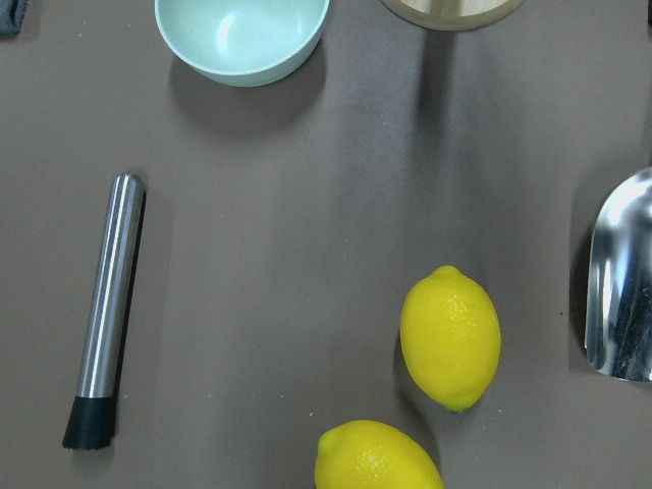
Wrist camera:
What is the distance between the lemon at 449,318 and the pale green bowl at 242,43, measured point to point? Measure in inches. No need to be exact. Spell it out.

eleven inches

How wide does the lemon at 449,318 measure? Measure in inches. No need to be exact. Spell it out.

three inches

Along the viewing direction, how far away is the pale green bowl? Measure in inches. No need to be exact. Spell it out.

sixteen inches

